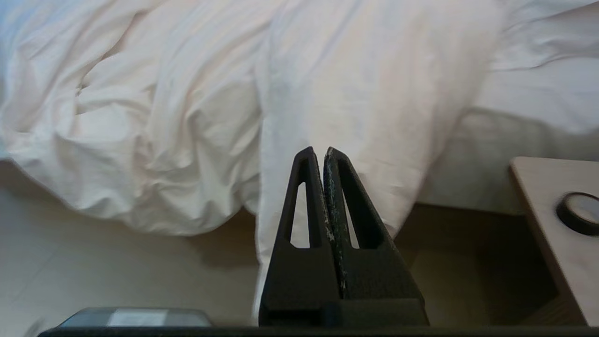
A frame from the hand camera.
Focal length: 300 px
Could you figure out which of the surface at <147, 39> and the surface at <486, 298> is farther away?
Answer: the surface at <486, 298>
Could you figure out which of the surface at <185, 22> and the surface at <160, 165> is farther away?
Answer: the surface at <185, 22>
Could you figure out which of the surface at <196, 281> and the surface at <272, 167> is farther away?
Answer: the surface at <196, 281>
